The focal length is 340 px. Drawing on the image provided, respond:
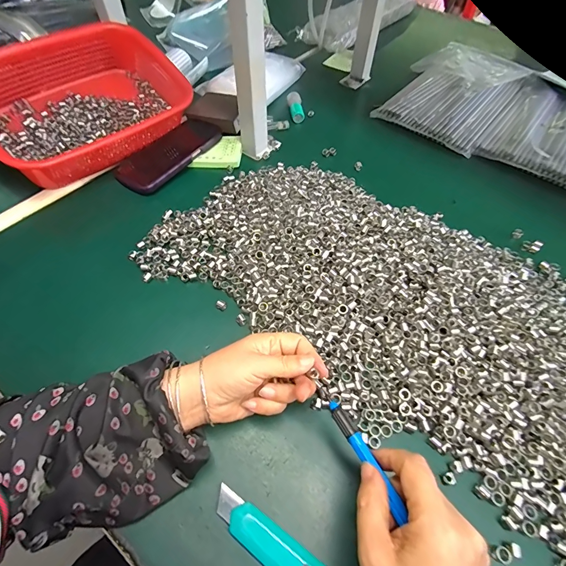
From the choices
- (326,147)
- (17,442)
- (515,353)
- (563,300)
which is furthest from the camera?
(326,147)

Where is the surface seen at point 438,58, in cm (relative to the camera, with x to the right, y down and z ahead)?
(33.2, -48.0, 72.9)

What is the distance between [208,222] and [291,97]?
334mm

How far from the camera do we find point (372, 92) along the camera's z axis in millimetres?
693

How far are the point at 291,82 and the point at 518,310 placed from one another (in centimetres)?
57.4

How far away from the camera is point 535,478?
0.941 feet

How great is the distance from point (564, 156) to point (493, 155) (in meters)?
0.106

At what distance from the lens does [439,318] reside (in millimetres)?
357

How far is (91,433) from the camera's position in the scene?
25.7 centimetres

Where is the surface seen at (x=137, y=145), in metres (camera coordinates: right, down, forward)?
(-0.225, -0.212, 0.527)

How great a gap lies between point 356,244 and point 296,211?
0.091 m

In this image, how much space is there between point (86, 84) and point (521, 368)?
0.747 m

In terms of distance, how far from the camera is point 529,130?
22.72 inches

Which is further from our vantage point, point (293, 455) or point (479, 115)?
point (479, 115)

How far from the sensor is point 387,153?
0.581m

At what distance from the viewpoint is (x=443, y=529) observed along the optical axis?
189 mm

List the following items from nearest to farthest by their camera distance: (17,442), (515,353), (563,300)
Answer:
1. (17,442)
2. (515,353)
3. (563,300)

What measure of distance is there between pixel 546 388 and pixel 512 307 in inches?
3.36

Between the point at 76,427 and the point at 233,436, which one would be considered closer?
the point at 76,427

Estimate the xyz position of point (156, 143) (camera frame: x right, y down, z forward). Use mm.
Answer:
(-204, -224, 548)

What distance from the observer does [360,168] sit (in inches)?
21.08

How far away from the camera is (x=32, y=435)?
247 millimetres

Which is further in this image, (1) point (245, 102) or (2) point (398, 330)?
(1) point (245, 102)
